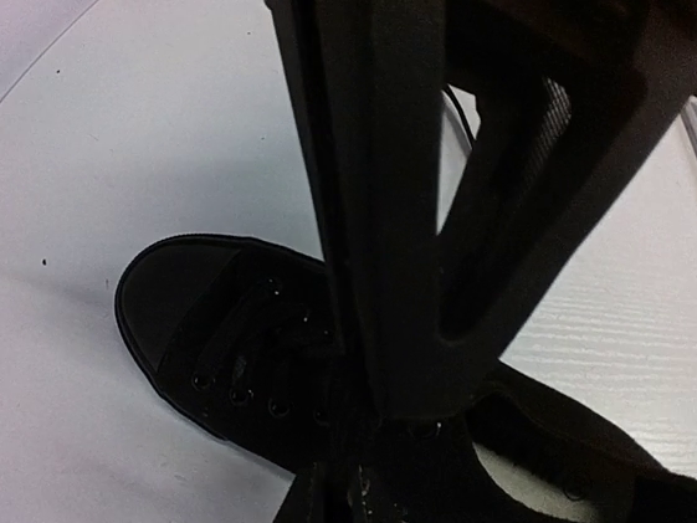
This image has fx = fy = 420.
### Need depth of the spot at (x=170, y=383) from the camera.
Approximately 0.151 m.

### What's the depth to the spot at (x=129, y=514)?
Approximately 0.158 m.

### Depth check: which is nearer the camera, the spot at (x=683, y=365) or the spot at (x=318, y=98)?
The spot at (x=318, y=98).

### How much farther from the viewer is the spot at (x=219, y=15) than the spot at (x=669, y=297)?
Approximately 0.185 m.

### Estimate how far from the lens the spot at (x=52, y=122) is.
Approximately 0.319 m.

